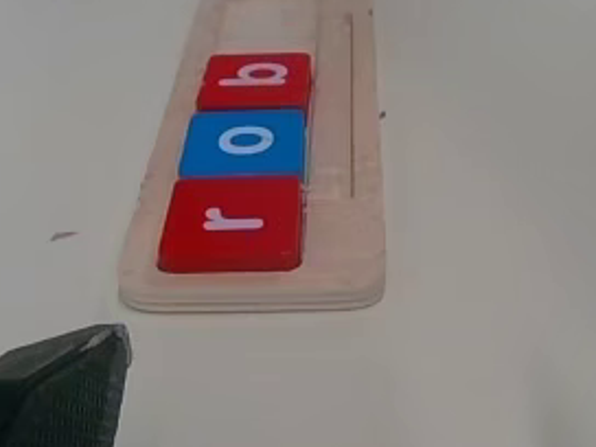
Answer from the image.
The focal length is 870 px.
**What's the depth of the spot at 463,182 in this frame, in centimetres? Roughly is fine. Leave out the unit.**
23

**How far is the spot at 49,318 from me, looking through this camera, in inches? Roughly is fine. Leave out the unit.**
8

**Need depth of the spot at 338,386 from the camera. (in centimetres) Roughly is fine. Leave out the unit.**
18

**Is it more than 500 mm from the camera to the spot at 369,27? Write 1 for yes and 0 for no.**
0

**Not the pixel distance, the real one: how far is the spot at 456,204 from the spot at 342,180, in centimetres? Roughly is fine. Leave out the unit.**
3

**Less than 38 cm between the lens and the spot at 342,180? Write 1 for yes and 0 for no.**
1

